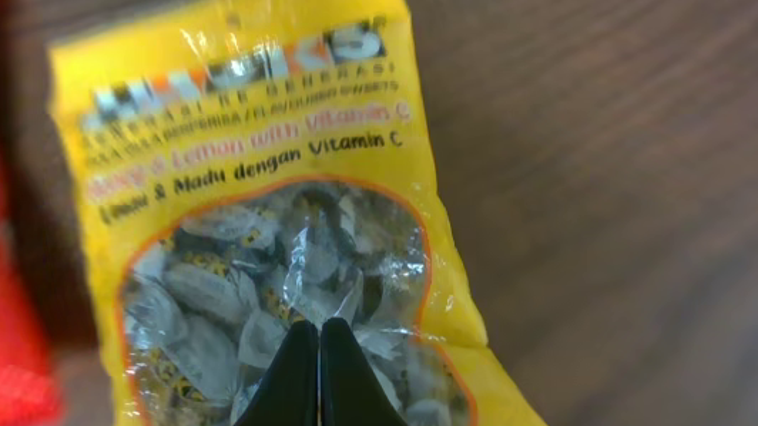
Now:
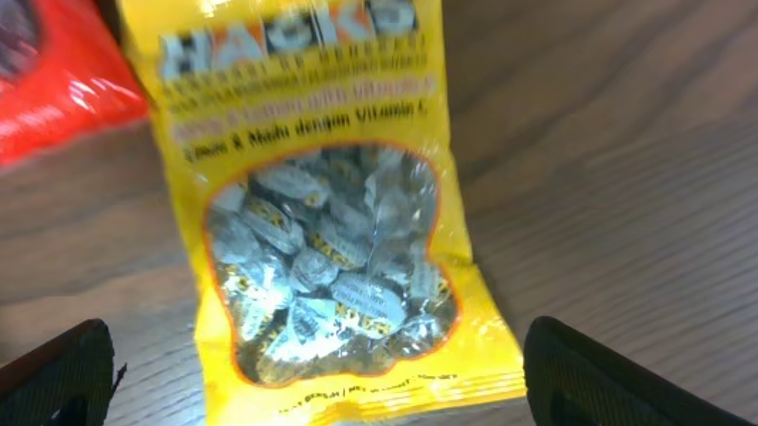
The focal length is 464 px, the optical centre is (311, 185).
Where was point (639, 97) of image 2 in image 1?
[708, 361]
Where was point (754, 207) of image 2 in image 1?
out of view
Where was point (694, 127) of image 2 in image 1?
out of view
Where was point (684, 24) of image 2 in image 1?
[748, 263]
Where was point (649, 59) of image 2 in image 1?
[711, 308]
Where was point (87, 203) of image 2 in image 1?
out of view
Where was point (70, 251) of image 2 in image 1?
out of view
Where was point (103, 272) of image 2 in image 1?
out of view
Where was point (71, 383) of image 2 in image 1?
on the gripper
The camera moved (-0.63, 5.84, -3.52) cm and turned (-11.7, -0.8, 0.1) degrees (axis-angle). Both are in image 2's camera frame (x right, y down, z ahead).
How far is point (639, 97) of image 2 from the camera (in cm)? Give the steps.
Same point in image 1: (708, 361)
Lens distortion: small
Corrected for the turn = (708, 361) rotated by (11.7, 0.8, -0.1) degrees = (698, 260)
Shift in y = 260 − 97 = 163 px
Pixels from centre = 260 − 185 = 75 px
Depth = (focal length × move down − pixels from centre × move ahead) / shift = (464 × 5.84 − 75 × (-3.52)) / 163 = (2709.76 − (-264)) / 163 = 2973.76 / 163 = 18.2 cm
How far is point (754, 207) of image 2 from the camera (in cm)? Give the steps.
Same point in image 1: out of view, so can't triangulate
Depth by eye ≈ 17.9 cm
